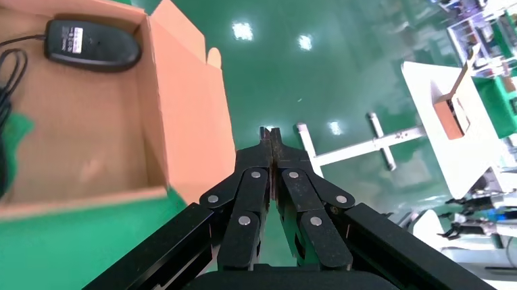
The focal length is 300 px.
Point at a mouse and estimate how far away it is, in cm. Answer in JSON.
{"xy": [92, 36], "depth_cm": 36.0}
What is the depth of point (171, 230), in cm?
8.5
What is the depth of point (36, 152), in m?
0.317
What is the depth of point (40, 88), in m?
0.337
